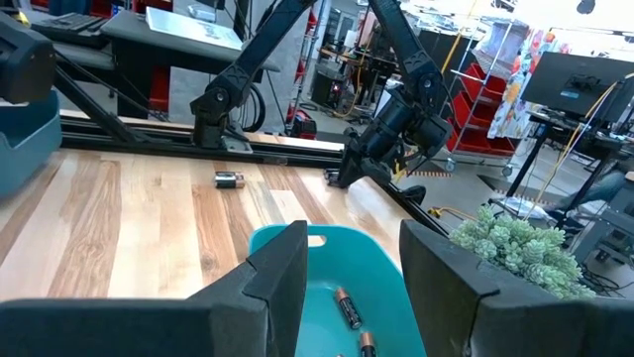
Q: Give me the position of the Duracell battery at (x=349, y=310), taking the gripper's closed fingertip point as the reference, in centimetres along the camera axes (x right, y down, z forward).
A: (2.1, 12.4, 24.2)
